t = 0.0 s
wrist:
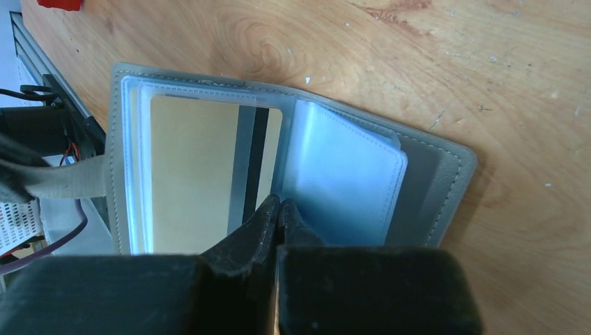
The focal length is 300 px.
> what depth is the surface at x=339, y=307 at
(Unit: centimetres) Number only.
3.0
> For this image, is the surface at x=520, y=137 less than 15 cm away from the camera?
Yep
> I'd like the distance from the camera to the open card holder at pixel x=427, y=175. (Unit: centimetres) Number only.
10.1
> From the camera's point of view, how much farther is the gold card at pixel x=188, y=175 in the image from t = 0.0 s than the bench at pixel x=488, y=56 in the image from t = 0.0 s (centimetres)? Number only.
4.8
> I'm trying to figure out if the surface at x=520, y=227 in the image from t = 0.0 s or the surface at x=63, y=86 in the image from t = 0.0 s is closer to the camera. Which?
surface at x=520, y=227 in the image from t = 0.0 s
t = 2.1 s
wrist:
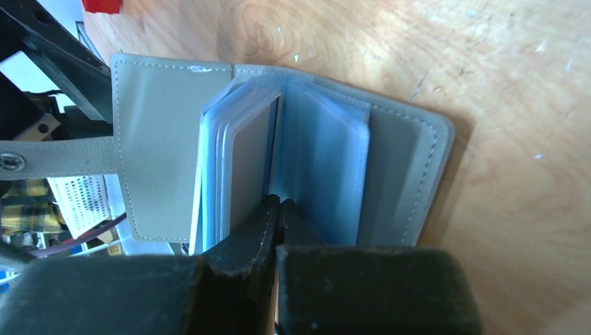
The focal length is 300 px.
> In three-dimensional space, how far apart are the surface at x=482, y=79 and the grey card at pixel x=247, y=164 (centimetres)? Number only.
7.5
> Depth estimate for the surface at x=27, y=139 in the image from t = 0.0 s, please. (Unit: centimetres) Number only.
33.9
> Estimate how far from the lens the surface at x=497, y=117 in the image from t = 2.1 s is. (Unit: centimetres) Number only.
7.6
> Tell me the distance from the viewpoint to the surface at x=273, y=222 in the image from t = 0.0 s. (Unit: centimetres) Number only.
10.7
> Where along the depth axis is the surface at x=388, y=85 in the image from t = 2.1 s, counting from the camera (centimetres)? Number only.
9.8
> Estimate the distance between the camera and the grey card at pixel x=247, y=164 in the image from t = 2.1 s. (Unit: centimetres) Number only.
10.7
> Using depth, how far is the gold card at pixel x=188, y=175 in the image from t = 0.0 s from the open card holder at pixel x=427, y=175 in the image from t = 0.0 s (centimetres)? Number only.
9.9
